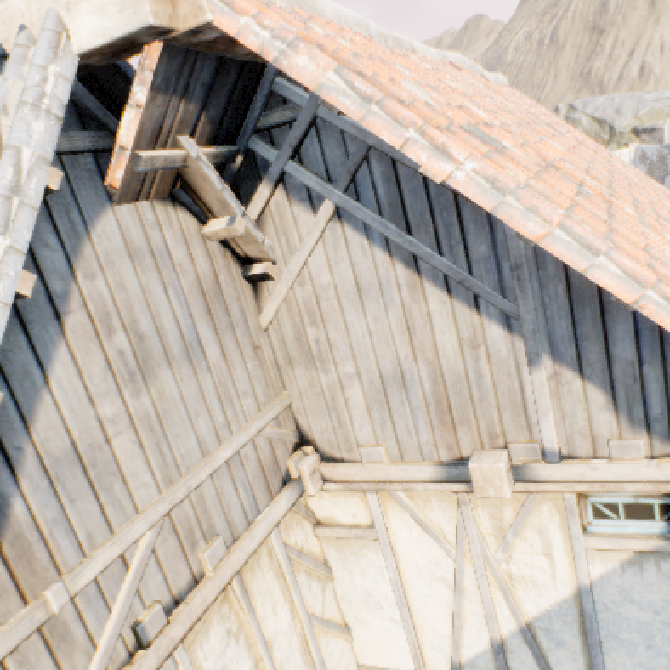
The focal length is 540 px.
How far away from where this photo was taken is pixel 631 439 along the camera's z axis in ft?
9.56

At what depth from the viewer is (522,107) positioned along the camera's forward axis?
5.84 meters

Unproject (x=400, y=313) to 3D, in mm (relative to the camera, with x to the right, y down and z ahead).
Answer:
(422, -136, 3329)

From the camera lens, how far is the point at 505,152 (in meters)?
2.66

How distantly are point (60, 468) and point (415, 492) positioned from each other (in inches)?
89.6

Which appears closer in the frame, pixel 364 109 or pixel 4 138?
pixel 364 109

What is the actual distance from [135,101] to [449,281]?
1.81m

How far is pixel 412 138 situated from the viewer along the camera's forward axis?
208 centimetres

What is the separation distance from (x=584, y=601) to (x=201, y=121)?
3.82 meters

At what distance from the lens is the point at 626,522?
3232 mm

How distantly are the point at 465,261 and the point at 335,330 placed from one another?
3.31 ft

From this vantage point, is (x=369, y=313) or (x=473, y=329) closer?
(x=473, y=329)

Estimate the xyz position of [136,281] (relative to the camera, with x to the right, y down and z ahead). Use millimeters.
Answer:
(-993, -283, 2966)

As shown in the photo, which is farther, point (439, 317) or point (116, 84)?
point (439, 317)

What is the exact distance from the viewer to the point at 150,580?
9.40ft

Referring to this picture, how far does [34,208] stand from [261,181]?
1.47 m

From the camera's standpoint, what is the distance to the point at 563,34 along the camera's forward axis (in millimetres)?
68852

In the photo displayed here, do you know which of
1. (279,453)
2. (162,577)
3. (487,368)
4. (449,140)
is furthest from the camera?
(279,453)

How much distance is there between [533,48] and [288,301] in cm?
8712

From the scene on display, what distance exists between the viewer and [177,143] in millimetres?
2957

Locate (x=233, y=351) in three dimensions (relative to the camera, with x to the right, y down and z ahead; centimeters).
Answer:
(-61, 9, 355)

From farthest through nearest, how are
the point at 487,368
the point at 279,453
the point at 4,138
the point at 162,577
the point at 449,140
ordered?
the point at 279,453
the point at 487,368
the point at 162,577
the point at 4,138
the point at 449,140

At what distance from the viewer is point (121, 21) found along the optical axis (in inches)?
90.0
